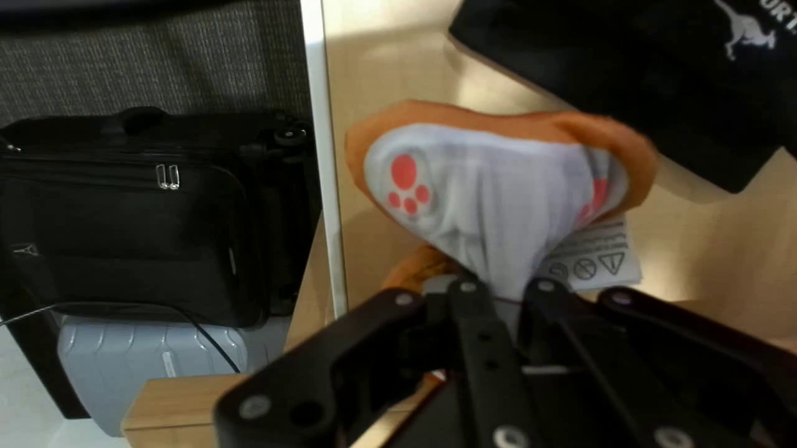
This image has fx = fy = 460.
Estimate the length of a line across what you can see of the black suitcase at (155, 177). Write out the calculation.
Actual span ≈ 34.6 cm
Opposite edges: (152, 302), (158, 110)
Span in the image = √((158 − 152)² + (302 − 110)²) = 192 px
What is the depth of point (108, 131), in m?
0.75
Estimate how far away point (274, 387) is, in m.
0.09
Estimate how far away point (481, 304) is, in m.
0.12
